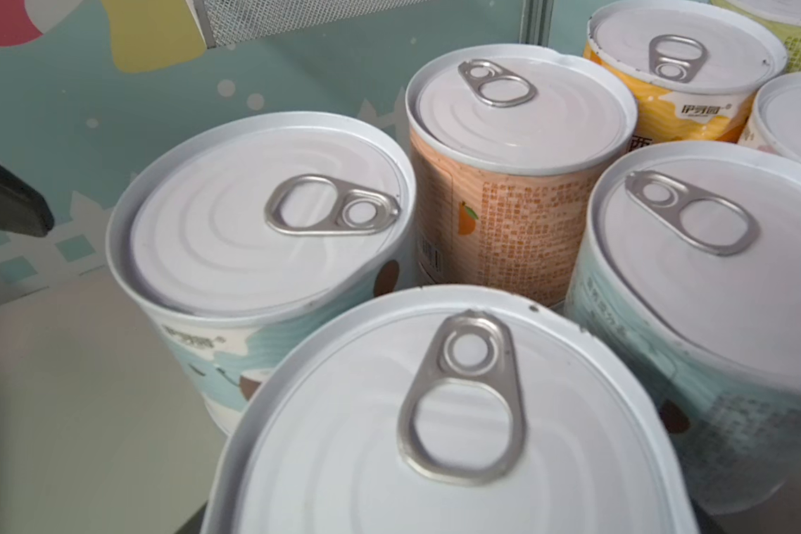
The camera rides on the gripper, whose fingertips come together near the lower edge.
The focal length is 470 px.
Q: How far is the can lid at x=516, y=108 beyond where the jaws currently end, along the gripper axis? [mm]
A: Close to 96 millimetres.
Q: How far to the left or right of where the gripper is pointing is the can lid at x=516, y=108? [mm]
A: My estimate is 24 millimetres right.
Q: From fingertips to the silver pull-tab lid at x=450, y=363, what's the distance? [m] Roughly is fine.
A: It's 0.03 metres.
